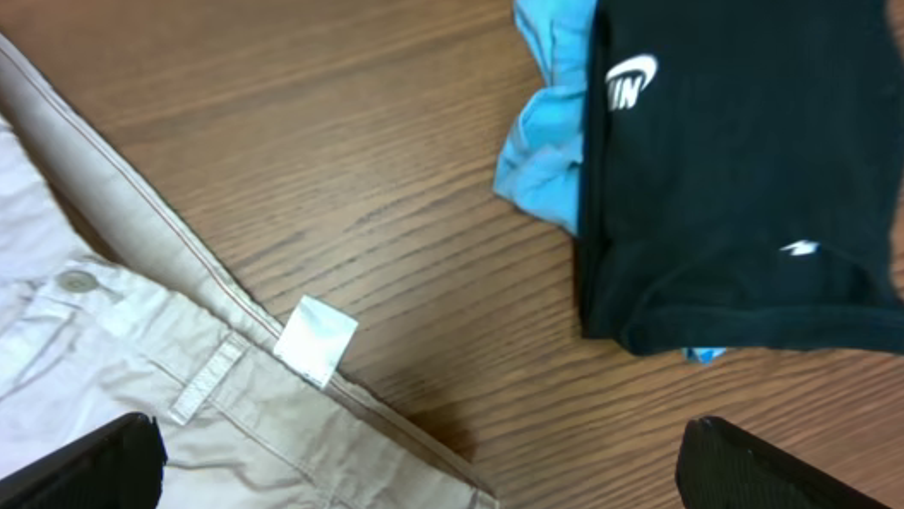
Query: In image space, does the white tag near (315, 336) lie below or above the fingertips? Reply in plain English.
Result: In the photo, the white tag near (315, 336) is above the fingertips.
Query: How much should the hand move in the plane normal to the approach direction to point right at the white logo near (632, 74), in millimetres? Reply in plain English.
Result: The alignment correction needed for the white logo near (632, 74) in the gripper's own frame is 102 mm right and 33 mm up.
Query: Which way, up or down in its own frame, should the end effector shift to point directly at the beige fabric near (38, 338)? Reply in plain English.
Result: For pointing at the beige fabric near (38, 338), the required vertical shift in the tool frame is down.
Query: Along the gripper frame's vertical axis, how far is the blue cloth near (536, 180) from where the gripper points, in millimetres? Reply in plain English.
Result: In the gripper frame, the vertical correction needed to align with the blue cloth near (536, 180) is 28 mm down.
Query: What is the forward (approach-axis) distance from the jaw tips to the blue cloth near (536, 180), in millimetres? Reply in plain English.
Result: Along the gripper's pointing direction, the blue cloth near (536, 180) lies ahead of the fingertips by 228 mm.
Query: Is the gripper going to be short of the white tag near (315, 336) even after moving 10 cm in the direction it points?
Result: yes
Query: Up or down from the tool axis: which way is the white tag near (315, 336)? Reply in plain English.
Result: In the end effector's frame, pointing straight at the white tag near (315, 336) requires the gripper to move down.
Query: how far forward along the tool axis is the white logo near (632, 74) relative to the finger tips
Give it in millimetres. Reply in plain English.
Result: Counting only the direction the gripper points, the white logo near (632, 74) is ahead of the jaw tips by 206 mm.
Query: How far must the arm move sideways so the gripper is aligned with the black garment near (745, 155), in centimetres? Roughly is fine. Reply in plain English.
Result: The sideways correction needed to align the end effector with the black garment near (745, 155) is 16 cm right.
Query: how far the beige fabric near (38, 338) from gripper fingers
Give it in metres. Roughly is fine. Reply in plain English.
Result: From the fingertips, the distance to the beige fabric near (38, 338) comes to 0.30 m.
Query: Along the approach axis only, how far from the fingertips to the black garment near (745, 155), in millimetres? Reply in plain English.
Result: Counting only the direction the gripper points, the black garment near (745, 155) is ahead of the jaw tips by 191 mm.
